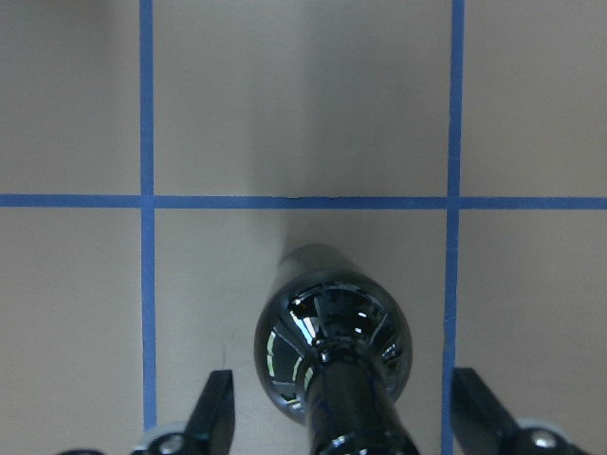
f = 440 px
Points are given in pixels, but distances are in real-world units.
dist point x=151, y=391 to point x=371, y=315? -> 24.1 cm
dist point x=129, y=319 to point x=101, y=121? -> 15.5 cm
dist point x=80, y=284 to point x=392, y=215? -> 25.1 cm
